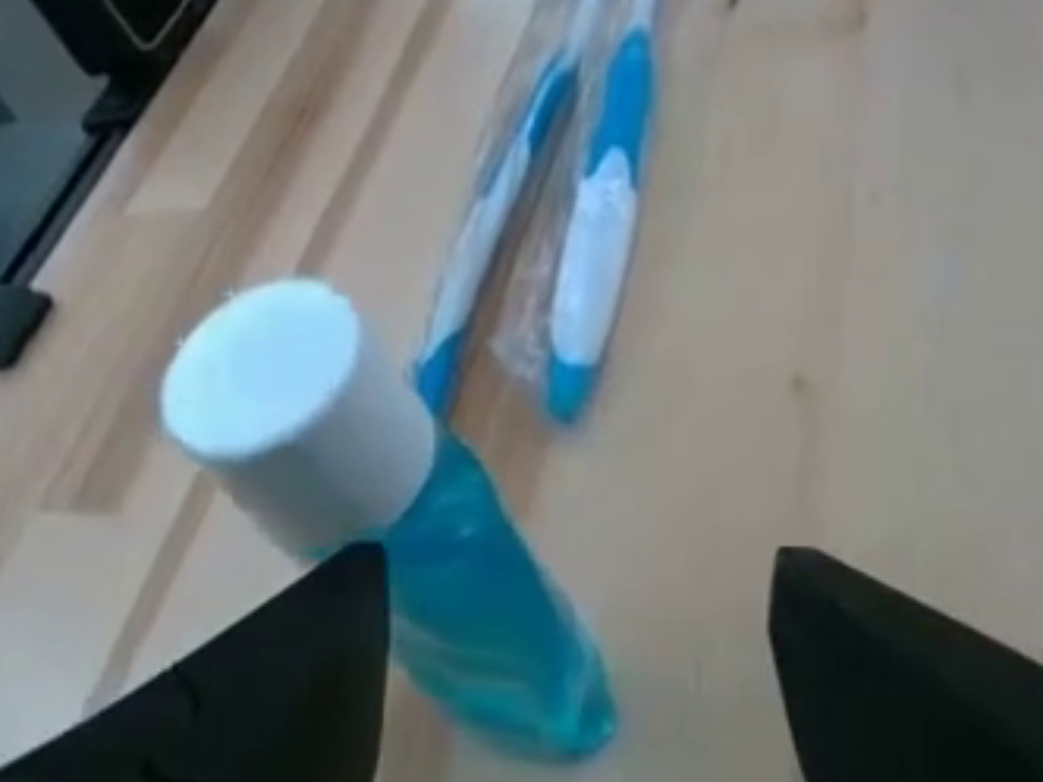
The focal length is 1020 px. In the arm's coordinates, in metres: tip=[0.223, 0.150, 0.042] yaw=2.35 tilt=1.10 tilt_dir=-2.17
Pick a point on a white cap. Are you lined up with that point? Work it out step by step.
White cap: pixel (303, 422)
Spot straight below the gripper: (694, 775)
Error right in the picture ≈ -0.018 m
Error up in the picture ≈ 0.003 m
Picture right, in the arm's axes = (cos(yaw), sin(yaw)) = (cos(2.35), sin(2.35)) = (-0.703, 0.711)
Picture up, in the arm's axes = (-sin(yaw), cos(yaw)) = (-0.711, -0.703)
Move = error right · picture right + error up · picture up = -0.018 · (-0.703, 0.711) + 0.003 · (-0.711, -0.703) = (0.011, -0.015) m
Target = tip + move = (0.223, 0.150) + (0.011, -0.015) = (0.234, 0.135) m
Length of the move = √(0.011² + (-0.015)²) = 0.019 m
Lined up (within 0.02 m)? 0.019 < 0.02, so yes
